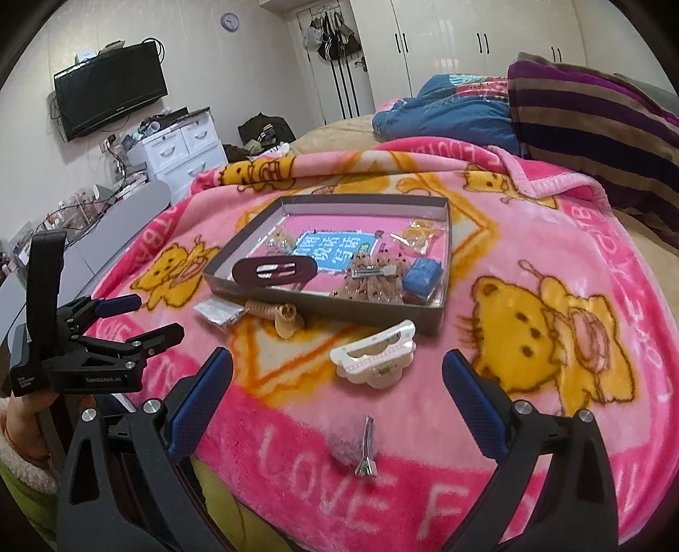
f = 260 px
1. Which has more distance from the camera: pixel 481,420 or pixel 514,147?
pixel 514,147
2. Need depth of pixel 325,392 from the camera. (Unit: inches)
8.4 inches
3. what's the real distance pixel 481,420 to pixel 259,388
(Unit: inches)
8.1 inches
